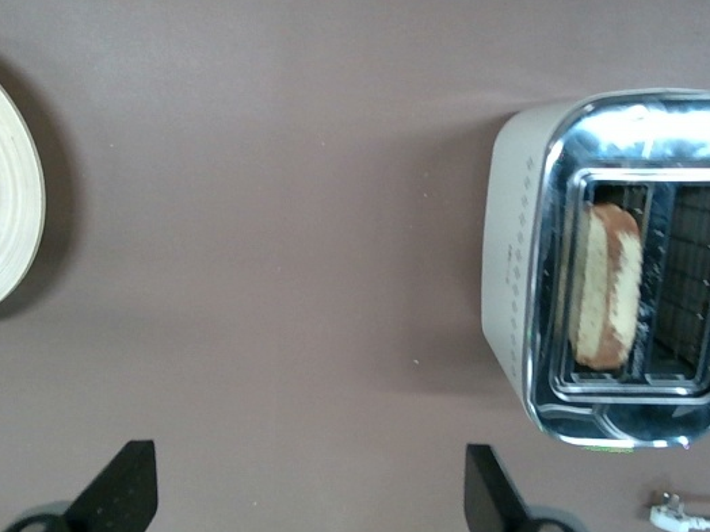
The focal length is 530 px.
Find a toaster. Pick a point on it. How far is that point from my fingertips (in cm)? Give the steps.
Where the fingertips would meet: at (315, 455), depth ≈ 16.4 cm
Toaster: at (686, 160), depth ≈ 32.8 cm
Ahead = object depth - fingertip depth = 32.8 - 16.4 = 16.4 cm
Right of the fingertips ≈ 22.3 cm
Down from the fingertips ≈ -12.6 cm
Distance = √(ahead² + right² + down²) = √(16.4² + 22.3² + (-12.6)²) = 30.4 cm
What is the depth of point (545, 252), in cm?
34.9
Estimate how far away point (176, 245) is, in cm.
54.4
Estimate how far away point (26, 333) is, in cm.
57.6
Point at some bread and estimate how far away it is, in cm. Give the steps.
Location: (604, 316)
Edge pixels: (598, 370), (615, 205)
Span in pixels = √((615 - 598)² + (370 - 205)²) = 166 px
Actual span ≈ 11.5 cm
Distance = focal length · actual span / span in pixels = 530 · 11.5 / 166 = 36.7 cm
